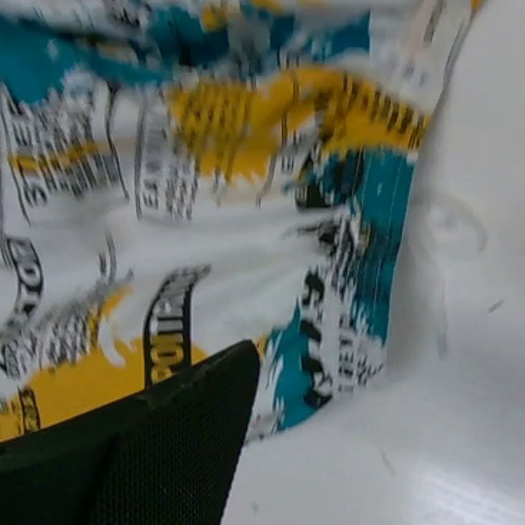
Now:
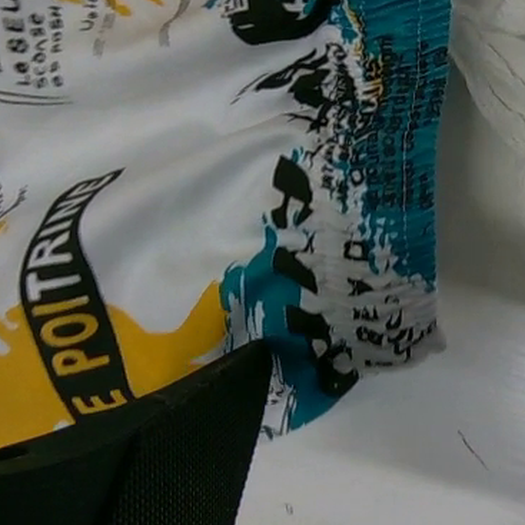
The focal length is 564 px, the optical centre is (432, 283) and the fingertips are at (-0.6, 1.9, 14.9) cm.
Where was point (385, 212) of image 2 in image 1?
[364, 303]
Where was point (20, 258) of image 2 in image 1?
[144, 310]
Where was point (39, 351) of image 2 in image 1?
[144, 366]
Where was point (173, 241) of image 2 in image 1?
[244, 307]
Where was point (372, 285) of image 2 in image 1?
[352, 342]
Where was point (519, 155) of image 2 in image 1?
[431, 281]
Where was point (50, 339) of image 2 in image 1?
[156, 359]
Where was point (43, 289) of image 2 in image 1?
[160, 330]
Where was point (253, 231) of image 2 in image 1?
[289, 308]
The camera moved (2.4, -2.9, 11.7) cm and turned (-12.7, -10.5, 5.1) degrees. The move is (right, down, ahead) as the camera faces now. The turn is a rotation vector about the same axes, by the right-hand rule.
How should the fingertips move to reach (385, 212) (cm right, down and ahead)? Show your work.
Match in image 1: (364, 303)
Lens distortion: small
With the camera's turn undone = (364, 303) rotated by (12.7, 10.5, -5.1) degrees = (464, 178)
Shift in x = 464 - 385 = 79 px
Pixels from centre = 464 - 432 = 32 px
Depth = (focal length * move right - pixels from centre * move ahead) / shift = (564 * 2.4 - 32 * 11.7) / 79 = (1353.6 - 374.4) / 79 = 979.2 / 79 = 12.4 cm
Right of the camera = (x - centre x) * depth / focal length = (385 - 432) * 12.4 / 564 = -1.0 cm
Down from the camera = (y - centre y) * depth / focal length = (212 - 283) * 12.4 / 564 = -1.6 cm
From the fingertips = (right, down, depth) - fingertips = (-1.0, -1.6, 12.4) - (-0.6, 1.9, 14.9) = (-0.4, -3.5, -2.5) cm
Is that point where the fingertips would close? no
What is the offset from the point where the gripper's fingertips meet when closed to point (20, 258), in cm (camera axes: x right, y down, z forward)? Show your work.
Match in image 1: (144, 310)
Lens distortion: small
With the camera's turn undone = (144, 310) rotated by (12.7, 10.5, -5.1) degrees = (260, 206)
Shift in x = 260 - 20 = 240 px
Pixels from centre = 260 - 432 = -172 px
Depth = (focal length * move right - pixels from centre * move ahead) / shift = (564 * 2.4 - (-172) * 11.7) / 240 = (1353.6 - (-2012.4)) / 240 = 3366 / 240 = 14.0 cm
Right of the camera: about -10.4 cm
Down from the camera: about -0.6 cm
From the fingertips = (right, down, depth) - fingertips = (-10.4, -0.6, 14.0) - (-0.6, 1.9, 14.9) = (-9.8, -2.5, -0.9) cm
Is that point where the fingertips would close? no
